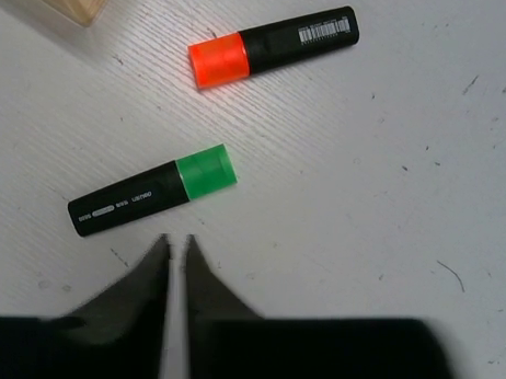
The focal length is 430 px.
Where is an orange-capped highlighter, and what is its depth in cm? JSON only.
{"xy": [240, 55], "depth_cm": 25.7}
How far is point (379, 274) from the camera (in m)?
0.29
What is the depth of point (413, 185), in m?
0.28
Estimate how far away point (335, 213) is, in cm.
28.2
